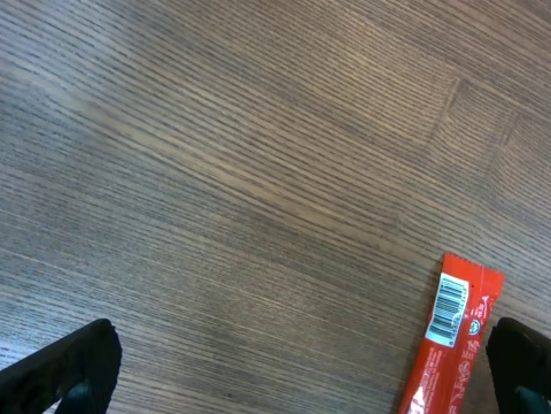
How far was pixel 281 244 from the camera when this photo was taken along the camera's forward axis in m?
0.168

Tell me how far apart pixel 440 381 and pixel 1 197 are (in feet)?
0.685

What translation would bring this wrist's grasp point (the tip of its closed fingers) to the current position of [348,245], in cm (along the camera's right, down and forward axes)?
(2.7, -1.6, 7.7)

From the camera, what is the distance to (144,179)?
0.161m

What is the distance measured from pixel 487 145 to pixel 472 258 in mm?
57

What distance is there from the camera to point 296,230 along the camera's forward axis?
0.169 meters

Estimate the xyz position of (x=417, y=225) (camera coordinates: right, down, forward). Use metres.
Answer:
(0.069, 0.009, 0.175)

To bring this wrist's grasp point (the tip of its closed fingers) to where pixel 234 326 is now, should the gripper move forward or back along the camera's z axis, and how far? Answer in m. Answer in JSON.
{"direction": "forward", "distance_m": 0.074}

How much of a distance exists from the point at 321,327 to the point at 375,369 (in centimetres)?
3.6

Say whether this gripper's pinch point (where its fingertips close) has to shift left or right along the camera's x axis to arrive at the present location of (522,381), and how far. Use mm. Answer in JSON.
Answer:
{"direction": "right", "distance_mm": 47}

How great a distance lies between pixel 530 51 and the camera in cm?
17.6

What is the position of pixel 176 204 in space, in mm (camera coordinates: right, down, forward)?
(-42, -1, 163)

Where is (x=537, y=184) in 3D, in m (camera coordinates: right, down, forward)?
(0.136, -0.012, 0.181)

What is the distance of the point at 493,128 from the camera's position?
0.579ft

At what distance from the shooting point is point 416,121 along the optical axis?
172mm

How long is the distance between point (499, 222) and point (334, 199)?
3.46 inches

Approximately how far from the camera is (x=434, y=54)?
171mm

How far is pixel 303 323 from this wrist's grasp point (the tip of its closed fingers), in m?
0.080

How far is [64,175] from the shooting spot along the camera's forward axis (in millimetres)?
158

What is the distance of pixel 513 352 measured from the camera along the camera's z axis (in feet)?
0.264

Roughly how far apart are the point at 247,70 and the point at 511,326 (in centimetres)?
13.6

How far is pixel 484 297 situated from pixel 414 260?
0.041 m
